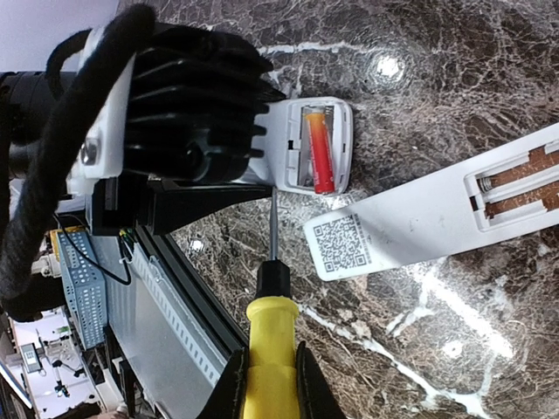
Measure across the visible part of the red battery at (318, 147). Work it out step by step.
True size ≈ 4.4 cm
Edges: (314, 112), (325, 194)
Size in the image = √((325 - 314)² + (194 - 112)²) = 83 px
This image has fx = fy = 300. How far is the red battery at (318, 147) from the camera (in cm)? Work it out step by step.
Distance = focal length · true size / size in the image = 300 · 4.4 / 83 = 15.9 cm
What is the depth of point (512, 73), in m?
0.092
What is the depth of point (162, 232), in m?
0.129
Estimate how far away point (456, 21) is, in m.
0.103
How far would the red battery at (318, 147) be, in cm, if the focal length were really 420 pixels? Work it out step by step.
Distance = focal length · true size / size in the image = 420 · 4.4 / 83 = 22.3 cm
